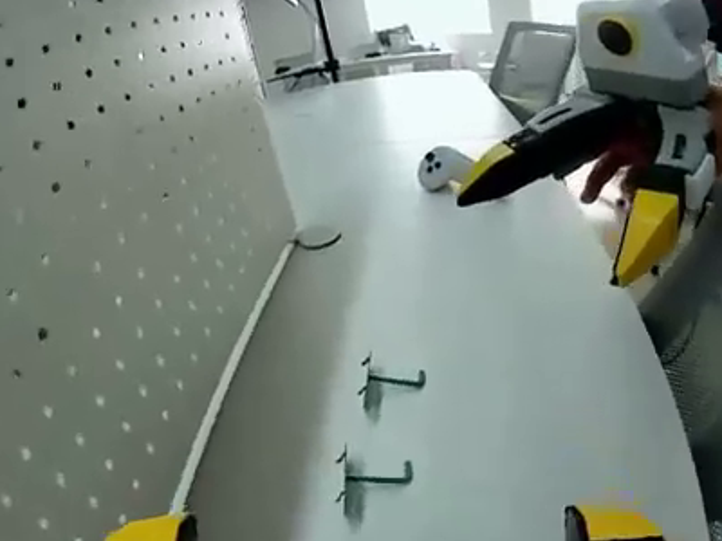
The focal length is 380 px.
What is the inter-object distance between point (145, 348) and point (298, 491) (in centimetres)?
13.2

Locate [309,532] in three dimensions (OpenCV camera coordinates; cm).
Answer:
(-3.3, 15.2, 18.4)

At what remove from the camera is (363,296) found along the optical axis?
1.156 feet

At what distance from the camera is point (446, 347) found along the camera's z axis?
0.934 feet

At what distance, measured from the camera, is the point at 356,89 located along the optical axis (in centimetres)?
143.6

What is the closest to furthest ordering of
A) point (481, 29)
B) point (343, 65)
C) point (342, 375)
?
1. point (342, 375)
2. point (343, 65)
3. point (481, 29)

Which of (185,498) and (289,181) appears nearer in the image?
(185,498)

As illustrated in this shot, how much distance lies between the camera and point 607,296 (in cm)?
29.6

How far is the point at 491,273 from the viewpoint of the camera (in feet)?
1.142

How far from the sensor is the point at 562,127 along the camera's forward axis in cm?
20.3

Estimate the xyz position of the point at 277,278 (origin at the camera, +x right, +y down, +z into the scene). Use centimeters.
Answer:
(-8.9, 0.7, 40.2)

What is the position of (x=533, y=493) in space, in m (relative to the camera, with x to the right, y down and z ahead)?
(0.101, 0.126, 0.178)

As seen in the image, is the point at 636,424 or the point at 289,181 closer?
the point at 636,424

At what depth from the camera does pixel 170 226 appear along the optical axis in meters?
0.241

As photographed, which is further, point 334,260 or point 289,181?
point 289,181

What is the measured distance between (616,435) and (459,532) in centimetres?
12.4

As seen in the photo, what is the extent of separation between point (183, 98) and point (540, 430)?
0.346m

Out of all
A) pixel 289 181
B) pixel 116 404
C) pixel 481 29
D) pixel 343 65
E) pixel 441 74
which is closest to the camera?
pixel 116 404

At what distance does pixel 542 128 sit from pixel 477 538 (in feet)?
0.812

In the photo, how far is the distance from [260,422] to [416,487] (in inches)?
4.85

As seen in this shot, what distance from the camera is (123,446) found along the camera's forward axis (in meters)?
0.173

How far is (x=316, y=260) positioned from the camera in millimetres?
417

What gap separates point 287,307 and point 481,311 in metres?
0.179
